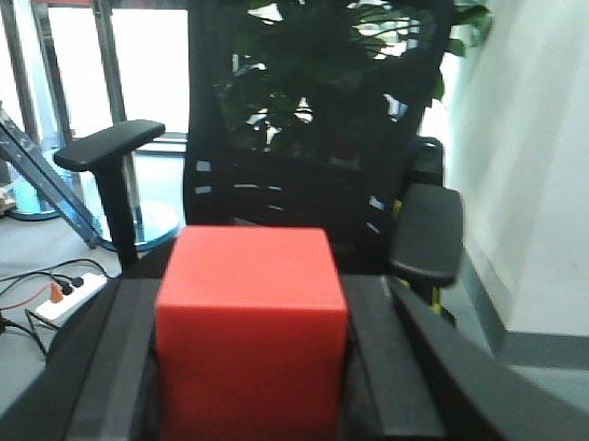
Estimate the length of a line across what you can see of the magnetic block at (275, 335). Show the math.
Physical size: about 2.9 cm
Edges: (156, 335), (346, 335)
Apparent size = 346 - 156 = 190 px
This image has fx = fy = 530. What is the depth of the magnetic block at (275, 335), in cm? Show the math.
Depth = focal length * physical size / apparent size = 530 * 2.9 / 190 = 8.1 cm
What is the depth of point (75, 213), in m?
1.621
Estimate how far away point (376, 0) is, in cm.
86.7
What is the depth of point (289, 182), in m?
0.970
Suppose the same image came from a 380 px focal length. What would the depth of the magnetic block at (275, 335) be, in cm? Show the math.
Depth = focal length * physical size / apparent size = 380 * 2.9 / 190 = 5.8 cm
